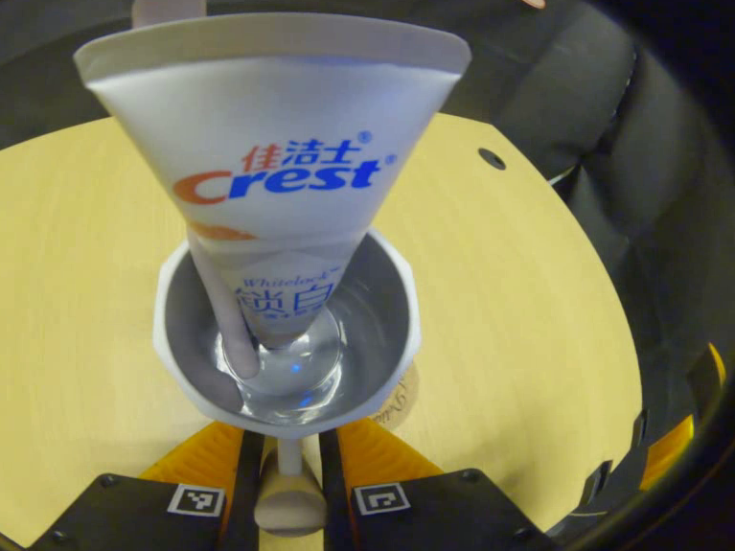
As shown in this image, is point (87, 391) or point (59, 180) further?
point (59, 180)

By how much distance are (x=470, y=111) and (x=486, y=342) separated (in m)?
0.481

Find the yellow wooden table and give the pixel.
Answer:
(11, 309)

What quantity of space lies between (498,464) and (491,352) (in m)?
0.133

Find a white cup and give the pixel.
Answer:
(383,309)

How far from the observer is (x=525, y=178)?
499 millimetres

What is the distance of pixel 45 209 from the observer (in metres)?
0.176

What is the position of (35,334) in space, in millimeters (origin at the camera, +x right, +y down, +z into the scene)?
(-262, 57, 132)

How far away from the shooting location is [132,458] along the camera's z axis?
0.131m

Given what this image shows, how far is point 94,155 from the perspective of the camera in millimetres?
225

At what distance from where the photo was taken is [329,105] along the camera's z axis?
33 millimetres

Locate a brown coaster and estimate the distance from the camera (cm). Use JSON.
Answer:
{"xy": [398, 399], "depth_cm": 22.8}

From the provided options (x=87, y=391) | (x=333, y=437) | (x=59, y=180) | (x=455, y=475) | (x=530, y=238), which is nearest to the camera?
(x=455, y=475)

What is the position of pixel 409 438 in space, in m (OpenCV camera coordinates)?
(0.042, 0.146, 0.215)

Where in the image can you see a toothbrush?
(167,2)

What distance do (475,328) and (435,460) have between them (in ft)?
0.474

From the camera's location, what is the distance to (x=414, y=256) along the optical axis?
0.985 feet

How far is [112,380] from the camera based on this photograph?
15.2 centimetres

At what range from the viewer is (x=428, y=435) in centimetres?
22.2

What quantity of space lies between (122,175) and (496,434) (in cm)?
48.3

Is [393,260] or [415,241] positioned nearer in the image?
[393,260]

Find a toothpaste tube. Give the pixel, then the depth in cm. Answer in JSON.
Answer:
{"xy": [270, 146], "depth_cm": 3.7}
